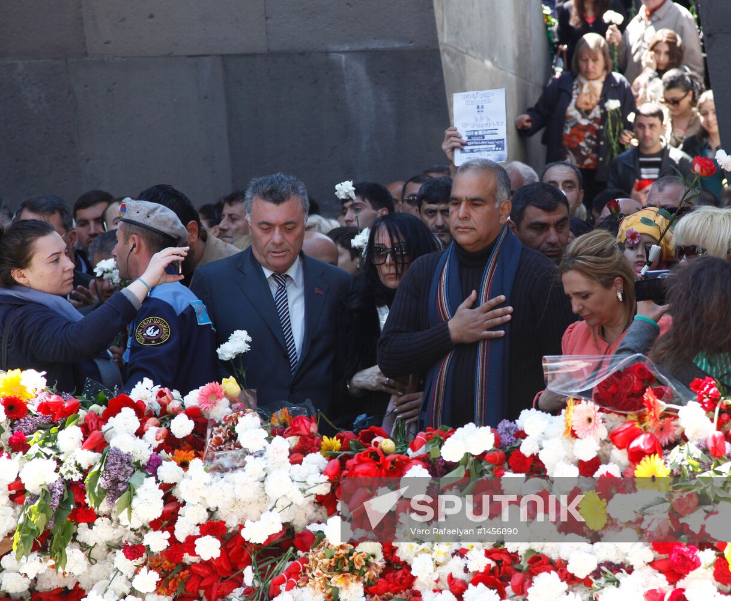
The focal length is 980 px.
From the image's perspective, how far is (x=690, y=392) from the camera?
2734 millimetres

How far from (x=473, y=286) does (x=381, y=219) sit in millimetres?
777

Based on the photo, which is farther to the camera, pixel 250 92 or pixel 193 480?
pixel 250 92

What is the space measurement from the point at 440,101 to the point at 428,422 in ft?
14.2

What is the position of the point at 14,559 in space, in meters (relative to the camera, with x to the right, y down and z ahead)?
(-1.17, 0.87, 3.28)

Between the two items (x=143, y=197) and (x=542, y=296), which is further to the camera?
(x=143, y=197)

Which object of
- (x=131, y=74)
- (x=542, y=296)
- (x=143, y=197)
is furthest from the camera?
(x=131, y=74)

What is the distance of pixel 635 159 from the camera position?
7.11 meters

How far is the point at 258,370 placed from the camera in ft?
14.3

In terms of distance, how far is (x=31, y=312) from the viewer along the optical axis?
4.09 m

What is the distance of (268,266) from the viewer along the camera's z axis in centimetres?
450

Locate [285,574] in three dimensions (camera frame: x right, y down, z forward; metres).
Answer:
(-0.24, 0.82, 2.93)

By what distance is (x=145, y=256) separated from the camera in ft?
14.5

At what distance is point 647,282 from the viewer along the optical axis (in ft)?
11.0

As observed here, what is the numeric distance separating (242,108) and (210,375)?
4.10m

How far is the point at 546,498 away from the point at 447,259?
4.74 feet

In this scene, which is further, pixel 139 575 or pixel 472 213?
pixel 472 213

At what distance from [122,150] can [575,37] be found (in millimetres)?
4726

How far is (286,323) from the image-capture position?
4449 millimetres

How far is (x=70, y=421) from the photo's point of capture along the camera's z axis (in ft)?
11.2

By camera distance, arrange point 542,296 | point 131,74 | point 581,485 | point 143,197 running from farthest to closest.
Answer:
point 131,74, point 143,197, point 542,296, point 581,485

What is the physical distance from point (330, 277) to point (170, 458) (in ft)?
4.96

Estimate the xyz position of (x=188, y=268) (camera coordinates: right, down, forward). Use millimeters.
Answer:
(-901, -164, 5012)
